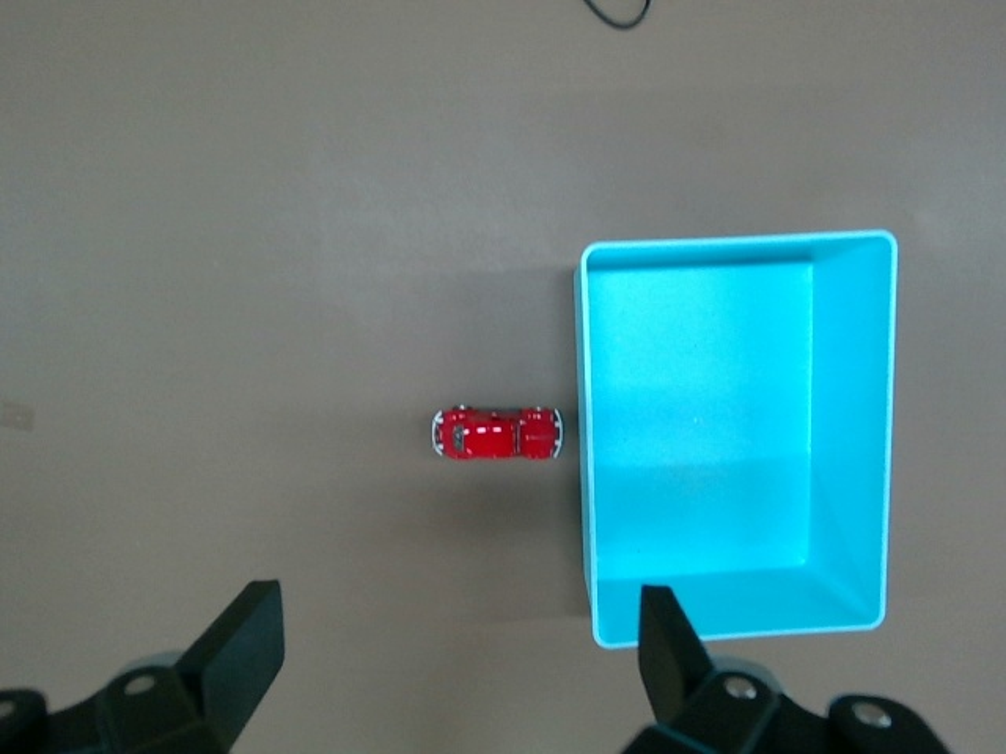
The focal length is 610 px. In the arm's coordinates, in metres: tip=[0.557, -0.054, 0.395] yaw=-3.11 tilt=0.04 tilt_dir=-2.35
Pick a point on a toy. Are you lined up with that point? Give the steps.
Toy: pixel (469, 432)
Spot straight below the gripper: (479, 404)
Gap right in the picture ≈ -0.009 m
Gap up in the picture ≈ -0.018 m
Picture right, in the arm's axes = (cos(yaw), sin(yaw)) = (cos(-3.11), sin(-3.11)) = (-1.000, -0.032)
Picture up, in the arm's axes = (-sin(yaw), cos(yaw)) = (0.032, -1.000)
Move = gap right × picture right + gap up × picture up = -0.009 × (-1.000, -0.032) + (-0.018) × (0.032, -1.000) = (0.008, 0.018) m
Target = tip + move = (0.557, -0.054) + (0.008, 0.018) = (0.565, -0.036) m
Distance to move = √(0.008² + 0.018²) = 0.01970 m
Lined up (within 0.02 m)? 0.01970 < 0.02, so yes
